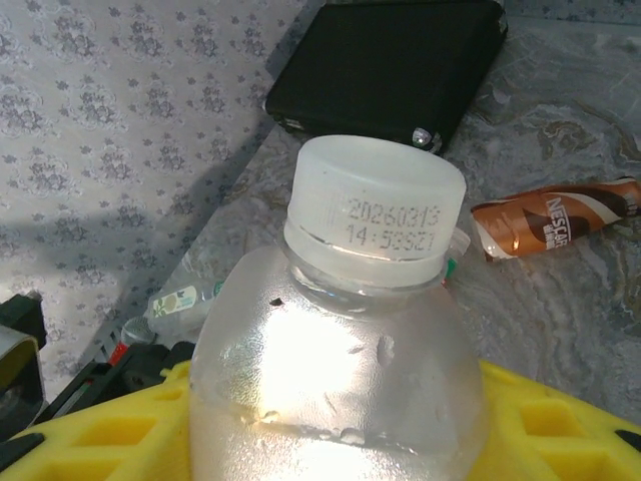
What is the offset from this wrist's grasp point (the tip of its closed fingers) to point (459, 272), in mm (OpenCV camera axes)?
(147, -2, 327)

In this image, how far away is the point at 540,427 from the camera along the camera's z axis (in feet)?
0.223

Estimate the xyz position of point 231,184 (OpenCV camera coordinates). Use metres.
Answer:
(-0.169, -0.105, 0.735)

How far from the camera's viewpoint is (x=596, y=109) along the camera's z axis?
40.8 centimetres

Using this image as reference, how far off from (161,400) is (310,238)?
0.043 meters

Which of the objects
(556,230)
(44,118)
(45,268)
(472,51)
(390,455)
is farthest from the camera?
(45,268)

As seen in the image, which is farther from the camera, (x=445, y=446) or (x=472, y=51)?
(x=472, y=51)

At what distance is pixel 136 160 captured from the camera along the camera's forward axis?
602 millimetres

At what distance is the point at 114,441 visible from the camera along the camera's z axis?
69mm

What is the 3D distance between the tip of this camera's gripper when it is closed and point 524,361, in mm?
333

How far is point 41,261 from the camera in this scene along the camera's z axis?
575 millimetres

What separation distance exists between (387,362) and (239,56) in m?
0.664

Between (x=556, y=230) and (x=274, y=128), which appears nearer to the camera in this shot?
(x=556, y=230)

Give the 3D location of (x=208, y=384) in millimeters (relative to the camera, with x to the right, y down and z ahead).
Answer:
(-21, 26, 71)

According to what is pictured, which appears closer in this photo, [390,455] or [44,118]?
[390,455]

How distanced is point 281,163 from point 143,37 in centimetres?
25.9

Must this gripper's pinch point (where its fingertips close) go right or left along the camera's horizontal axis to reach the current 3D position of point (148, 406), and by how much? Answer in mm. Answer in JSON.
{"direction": "left", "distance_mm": 34}

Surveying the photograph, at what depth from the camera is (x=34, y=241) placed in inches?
21.96

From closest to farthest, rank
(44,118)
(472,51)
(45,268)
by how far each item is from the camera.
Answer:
(472,51) < (44,118) < (45,268)

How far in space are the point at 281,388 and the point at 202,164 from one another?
66.1 cm

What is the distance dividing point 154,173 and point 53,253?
7.46 inches

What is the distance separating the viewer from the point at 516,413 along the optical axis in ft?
0.226

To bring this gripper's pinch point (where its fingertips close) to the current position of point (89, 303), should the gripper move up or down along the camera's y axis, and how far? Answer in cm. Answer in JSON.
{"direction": "down", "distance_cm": 7.0}

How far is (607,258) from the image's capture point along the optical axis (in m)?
0.354

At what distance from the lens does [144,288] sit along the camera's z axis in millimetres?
710

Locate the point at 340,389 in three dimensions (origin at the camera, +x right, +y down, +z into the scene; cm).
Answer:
(0.3, 2.6, 6.8)
